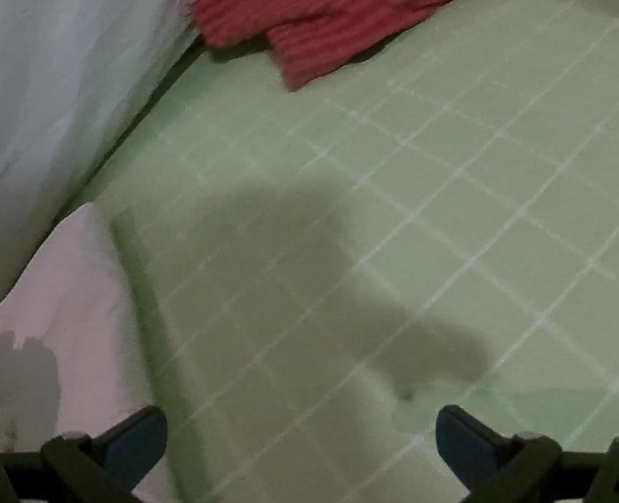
Give me the range from the camera to point <38, 145>.
(A) 786 mm
(B) 409 mm
(C) 111 mm
(D) 213 mm
Answer:
(B)
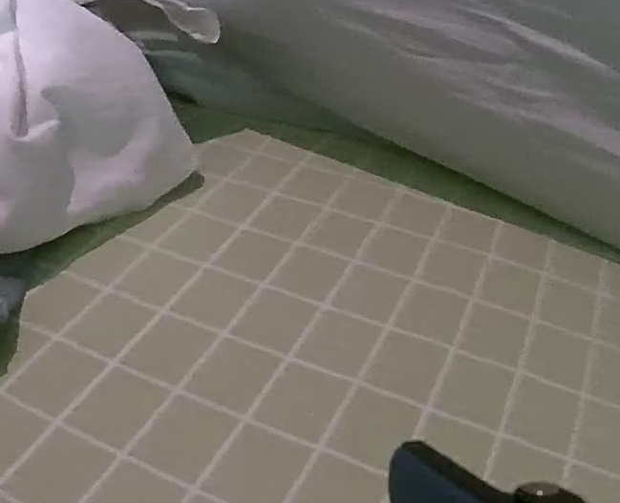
Give me the range from the camera to point <549, 49>.
(A) 911 mm
(B) 418 mm
(C) 191 mm
Answer:
(B)
